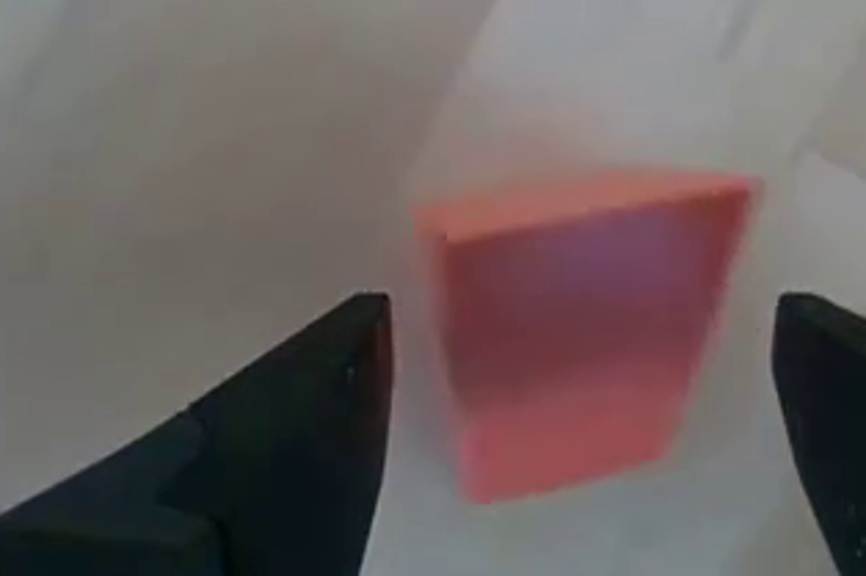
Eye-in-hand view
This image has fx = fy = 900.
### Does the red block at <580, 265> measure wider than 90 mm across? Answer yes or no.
No.

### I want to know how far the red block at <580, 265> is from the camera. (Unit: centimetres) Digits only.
10.9

